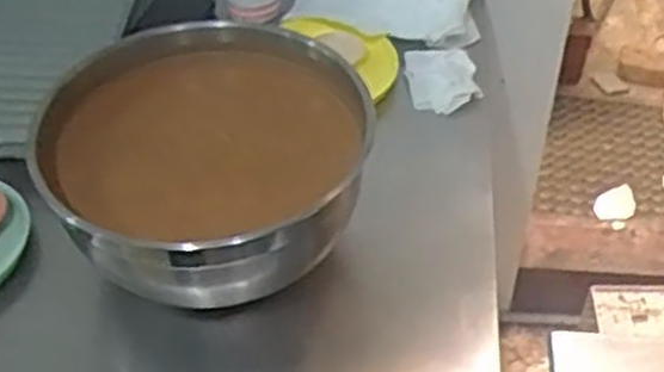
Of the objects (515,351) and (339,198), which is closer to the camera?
(339,198)

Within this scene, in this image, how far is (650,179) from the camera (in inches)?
82.35

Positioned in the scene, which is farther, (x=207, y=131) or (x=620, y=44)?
(x=620, y=44)

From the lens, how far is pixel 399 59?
42.55 inches

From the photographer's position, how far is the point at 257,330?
87.6cm

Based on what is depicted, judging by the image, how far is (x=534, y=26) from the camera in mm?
1313

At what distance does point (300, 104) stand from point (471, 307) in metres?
0.254

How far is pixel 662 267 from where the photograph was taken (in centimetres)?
164.2

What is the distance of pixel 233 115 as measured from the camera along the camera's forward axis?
2.873 ft

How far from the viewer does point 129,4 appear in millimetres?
1238

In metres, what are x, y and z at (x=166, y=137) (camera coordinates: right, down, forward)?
(-0.161, -0.047, 0.884)

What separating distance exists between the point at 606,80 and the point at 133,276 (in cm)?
183.5

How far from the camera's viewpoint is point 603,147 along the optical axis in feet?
7.114

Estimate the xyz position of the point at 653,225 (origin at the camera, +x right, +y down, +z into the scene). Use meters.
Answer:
(0.626, 0.078, 1.724)

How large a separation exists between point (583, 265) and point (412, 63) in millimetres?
754

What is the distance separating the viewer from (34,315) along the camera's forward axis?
33.77 inches

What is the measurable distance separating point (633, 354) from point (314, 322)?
11.76 inches

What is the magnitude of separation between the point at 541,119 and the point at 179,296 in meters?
0.765

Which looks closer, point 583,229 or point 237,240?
point 237,240

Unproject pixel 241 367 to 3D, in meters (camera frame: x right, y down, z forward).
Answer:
(-0.083, 0.168, 0.839)

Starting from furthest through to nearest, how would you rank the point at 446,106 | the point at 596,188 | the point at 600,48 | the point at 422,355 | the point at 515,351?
the point at 600,48 > the point at 596,188 > the point at 515,351 > the point at 446,106 > the point at 422,355

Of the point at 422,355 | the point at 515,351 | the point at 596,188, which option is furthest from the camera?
the point at 596,188

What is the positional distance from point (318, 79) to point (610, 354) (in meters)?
0.370
